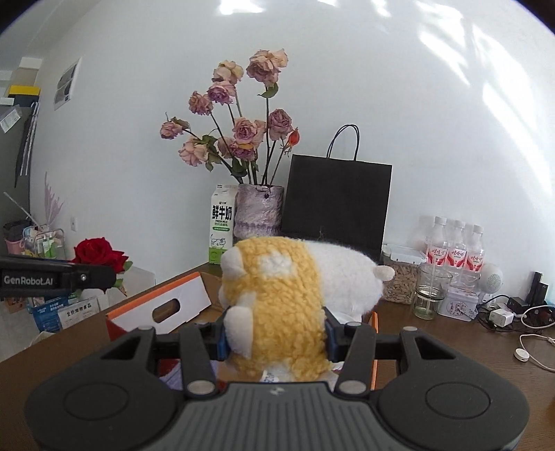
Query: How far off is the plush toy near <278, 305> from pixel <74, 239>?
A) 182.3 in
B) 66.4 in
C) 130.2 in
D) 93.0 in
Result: B
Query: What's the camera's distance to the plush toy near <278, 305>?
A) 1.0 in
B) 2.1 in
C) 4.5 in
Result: C
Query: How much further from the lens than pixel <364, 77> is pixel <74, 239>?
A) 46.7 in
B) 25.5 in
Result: B
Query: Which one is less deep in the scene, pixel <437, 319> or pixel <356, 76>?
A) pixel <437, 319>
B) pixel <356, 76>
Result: A
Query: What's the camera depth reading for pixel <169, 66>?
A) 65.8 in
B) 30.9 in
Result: B
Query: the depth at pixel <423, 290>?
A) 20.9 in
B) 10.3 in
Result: A
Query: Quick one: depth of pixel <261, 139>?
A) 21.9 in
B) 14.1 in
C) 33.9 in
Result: A
